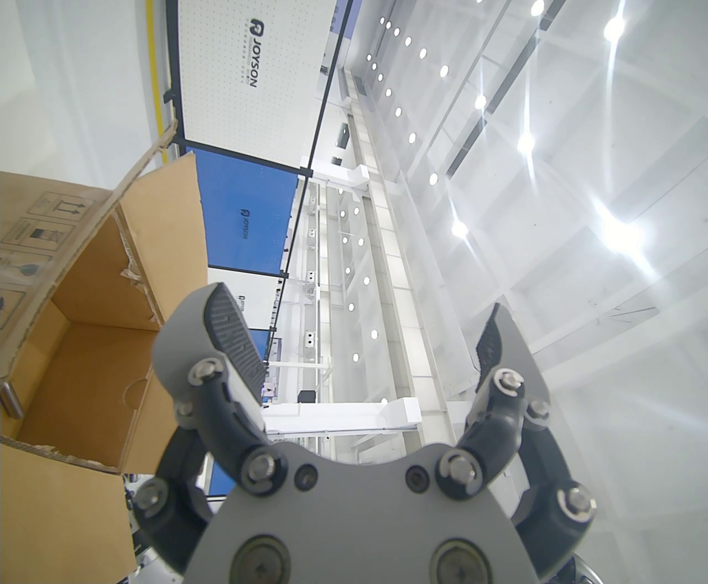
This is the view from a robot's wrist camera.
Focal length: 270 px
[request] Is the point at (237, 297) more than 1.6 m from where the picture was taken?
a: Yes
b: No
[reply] a: Yes
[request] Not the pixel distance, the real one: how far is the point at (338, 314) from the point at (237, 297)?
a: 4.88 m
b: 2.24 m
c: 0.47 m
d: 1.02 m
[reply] a: 4.88 m
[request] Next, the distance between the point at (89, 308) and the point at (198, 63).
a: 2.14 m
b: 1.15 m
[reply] a: 2.14 m
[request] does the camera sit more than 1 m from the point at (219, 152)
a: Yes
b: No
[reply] a: Yes
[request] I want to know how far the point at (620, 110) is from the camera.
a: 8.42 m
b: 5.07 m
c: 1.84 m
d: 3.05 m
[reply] d: 3.05 m
